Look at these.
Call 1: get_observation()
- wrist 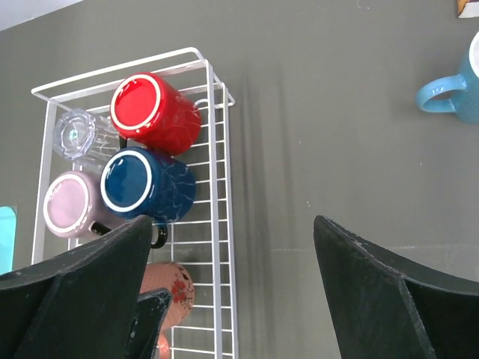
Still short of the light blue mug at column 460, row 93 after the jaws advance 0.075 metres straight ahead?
Yes
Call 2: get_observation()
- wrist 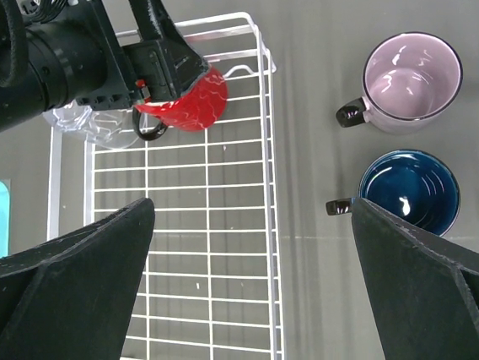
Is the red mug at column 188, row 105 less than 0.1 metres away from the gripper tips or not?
No
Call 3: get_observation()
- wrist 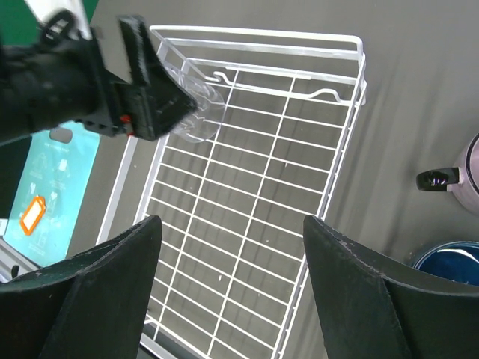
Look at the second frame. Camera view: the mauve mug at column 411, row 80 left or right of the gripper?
right
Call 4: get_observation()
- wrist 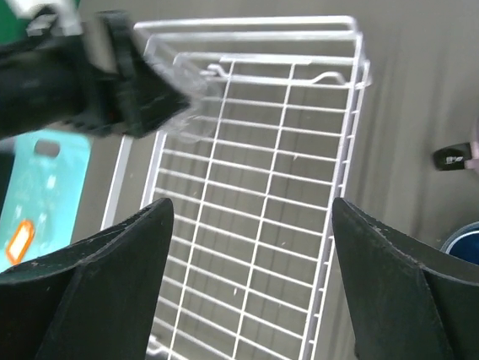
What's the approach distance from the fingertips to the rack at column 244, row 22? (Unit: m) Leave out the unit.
0.218
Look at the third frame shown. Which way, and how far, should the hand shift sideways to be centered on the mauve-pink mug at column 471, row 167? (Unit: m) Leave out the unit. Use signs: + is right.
0.199
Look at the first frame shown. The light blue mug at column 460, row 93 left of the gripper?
No
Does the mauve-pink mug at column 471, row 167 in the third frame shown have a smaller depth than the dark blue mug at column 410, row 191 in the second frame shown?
Yes
